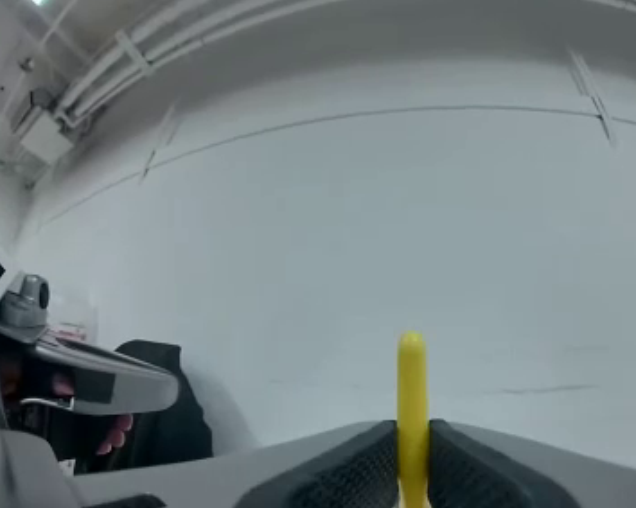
Of the two, pixel (225, 212) and pixel (238, 289), the farther is pixel (225, 212).
Of the two, pixel (502, 331) and pixel (279, 318), the farther is pixel (279, 318).
Of the two, pixel (462, 282) and pixel (374, 207), the farther is pixel (374, 207).
